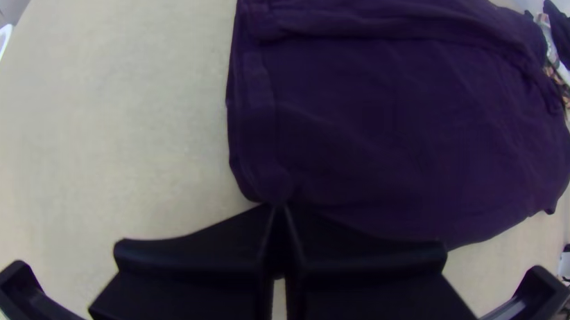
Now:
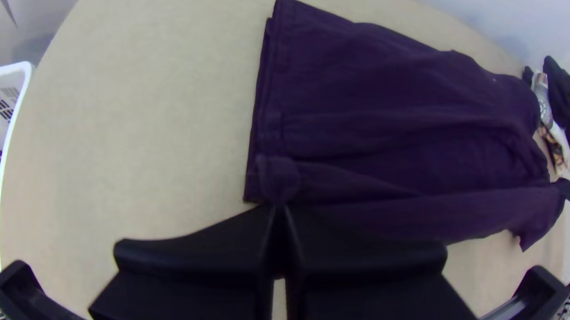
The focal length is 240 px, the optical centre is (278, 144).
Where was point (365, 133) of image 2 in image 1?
[369, 14]
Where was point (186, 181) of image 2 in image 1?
[156, 76]
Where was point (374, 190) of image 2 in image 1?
[389, 75]
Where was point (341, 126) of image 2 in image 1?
[339, 5]
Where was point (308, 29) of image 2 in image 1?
out of view
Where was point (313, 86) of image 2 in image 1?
out of view
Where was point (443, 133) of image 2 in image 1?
[454, 34]
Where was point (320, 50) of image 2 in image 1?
out of view
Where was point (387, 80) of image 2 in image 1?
out of view
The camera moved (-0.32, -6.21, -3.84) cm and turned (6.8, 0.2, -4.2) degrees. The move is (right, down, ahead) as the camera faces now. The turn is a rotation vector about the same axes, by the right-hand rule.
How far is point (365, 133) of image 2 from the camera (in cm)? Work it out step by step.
In image 1: (369, 14)
Lens distortion: too large to triangulate
Estimated depth: about 19.6 cm
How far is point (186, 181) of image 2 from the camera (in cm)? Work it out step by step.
In image 1: (156, 76)
Lens distortion: too large to triangulate
Estimated depth: about 17.7 cm
